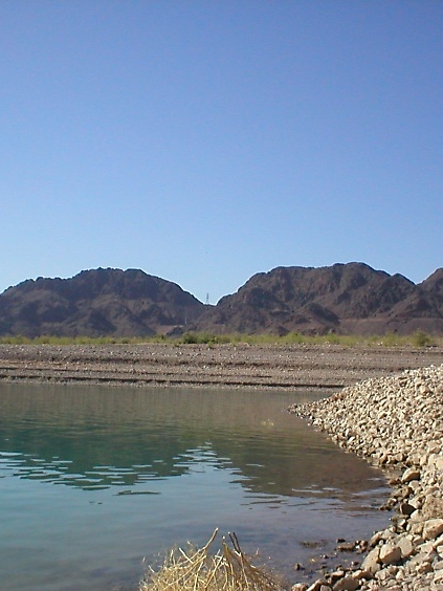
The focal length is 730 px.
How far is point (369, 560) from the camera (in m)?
7.70
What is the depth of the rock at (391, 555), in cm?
770.3
